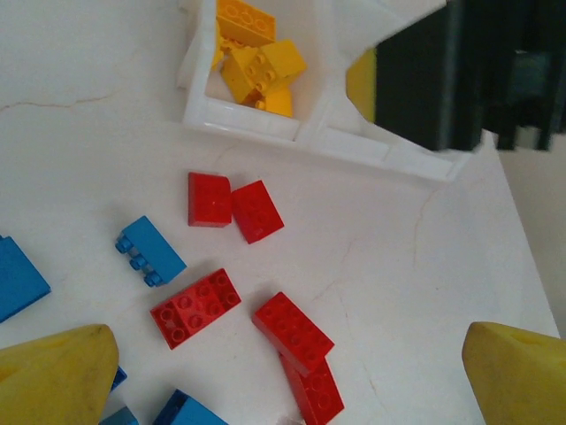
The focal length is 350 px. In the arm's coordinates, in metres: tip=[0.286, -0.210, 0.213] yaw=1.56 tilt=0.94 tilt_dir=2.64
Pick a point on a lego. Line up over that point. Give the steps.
Lego: pixel (140, 241)
Spot straight below the gripper: (142, 337)
Error right in the image ≈ -0.015 m
Error up in the image ≈ 0.063 m
Image right, in the arm's axes = (cos(yaw), sin(yaw)) = (cos(1.56), sin(1.56)) = (0.011, 1.000)
Image up, in the arm's axes = (-sin(yaw), cos(yaw)) = (-1.000, 0.011)
Move = error right × image right + error up × image up = -0.015 × (0.011, 1.000) + 0.063 × (-1.000, 0.011) = (-0.063, -0.014) m
New position = tip + move = (0.286, -0.210) + (-0.063, -0.014) = (0.223, -0.224) m
Length of the move = √((-0.063)² + (-0.014)²) = 0.065 m
Lined up to begin with (within 0.02 m)? 0.065 ≥ 0.02, so no
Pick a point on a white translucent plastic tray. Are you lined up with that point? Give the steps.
White translucent plastic tray: pixel (331, 31)
Spot straight below the gripper: (142, 337)
Error right in the image ≈ 0.120 m
Error up in the image ≈ 0.274 m
Image right, in the arm's axes = (cos(yaw), sin(yaw)) = (cos(1.56), sin(1.56)) = (0.011, 1.000)
Image up, in the arm's axes = (-sin(yaw), cos(yaw)) = (-1.000, 0.011)
Move = error right × image right + error up × image up = 0.120 × (0.011, 1.000) + 0.274 × (-1.000, 0.011) = (-0.273, 0.123) m
New position = tip + move = (0.286, -0.210) + (-0.273, 0.123) = (0.013, -0.087) m
Length of the move = √((-0.273)² + 0.123²) = 0.299 m
Lined up (within 0.02 m)? 0.299 ≥ 0.02, so no
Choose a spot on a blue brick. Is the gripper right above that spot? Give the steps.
Blue brick: pixel (22, 283)
Spot straight below the gripper: (142, 337)
Error right in the image ≈ -0.075 m
Error up in the image ≈ 0.030 m
Image right, in the arm's axes = (cos(yaw), sin(yaw)) = (cos(1.56), sin(1.56)) = (0.011, 1.000)
Image up, in the arm's axes = (-sin(yaw), cos(yaw)) = (-1.000, 0.011)
Move = error right × image right + error up × image up = -0.075 × (0.011, 1.000) + 0.030 × (-1.000, 0.011) = (-0.031, -0.075) m
New position = tip + move = (0.286, -0.210) + (-0.031, -0.075) = (0.255, -0.285) m
Length of the move = √((-0.031)² + (-0.075)²) = 0.081 m
Lined up (within 0.02 m)? 0.081 ≥ 0.02, so no
